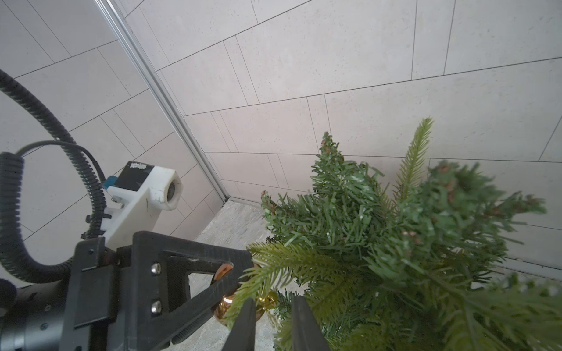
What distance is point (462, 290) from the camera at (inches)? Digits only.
4.1

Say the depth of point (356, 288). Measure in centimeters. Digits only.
13.6

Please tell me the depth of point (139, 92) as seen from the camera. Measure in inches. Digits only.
23.6

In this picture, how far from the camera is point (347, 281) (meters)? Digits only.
0.136

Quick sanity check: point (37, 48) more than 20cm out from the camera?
yes

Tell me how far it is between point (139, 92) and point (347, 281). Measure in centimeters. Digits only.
71.5

